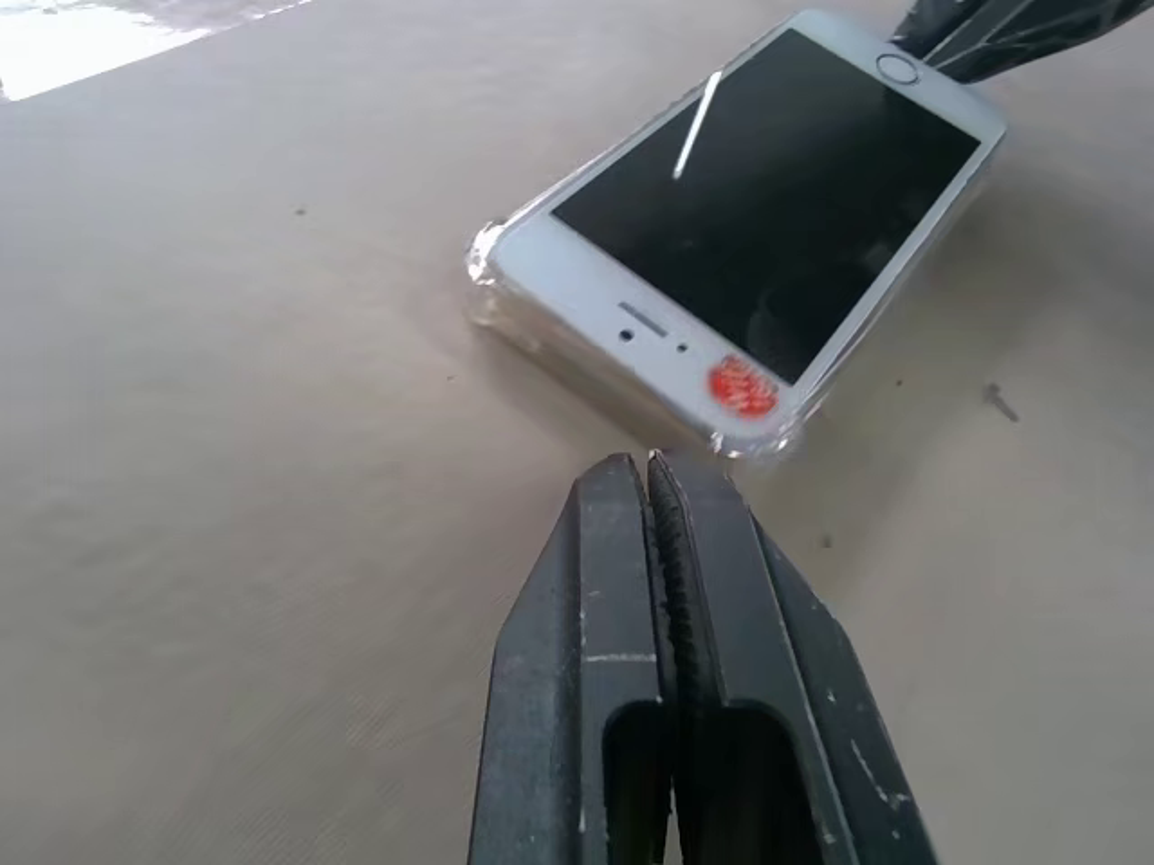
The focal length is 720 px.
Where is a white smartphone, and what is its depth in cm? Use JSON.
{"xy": [727, 251], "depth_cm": 12.7}
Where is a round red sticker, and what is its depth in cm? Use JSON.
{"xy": [740, 386], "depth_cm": 11.4}
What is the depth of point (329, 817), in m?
0.08
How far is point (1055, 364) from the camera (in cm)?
14.9
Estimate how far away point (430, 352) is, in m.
0.12
